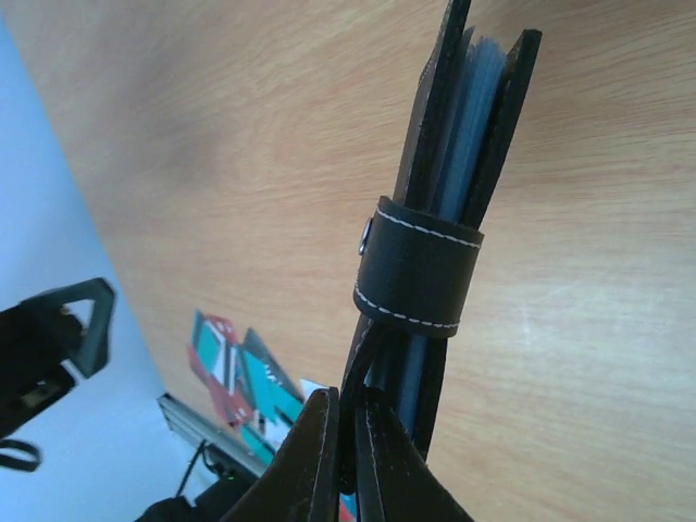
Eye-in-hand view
**Depth-wise, which is further back, the surface at (260, 189) or the surface at (611, 496)?**
the surface at (260, 189)

**Out of the surface at (561, 179) and the surface at (260, 271), which is closer in?**
the surface at (561, 179)

**What's the distance to the surface at (132, 225) from the camera position?**
53.3 centimeters

**Distance from the surface at (260, 189) to the surface at (561, 179)?**
20.0 centimeters

**the depth at the surface at (282, 400)?**
41.2 centimeters

**From where this photo was taken, how far away is the surface at (612, 353)?**
16.8 centimeters

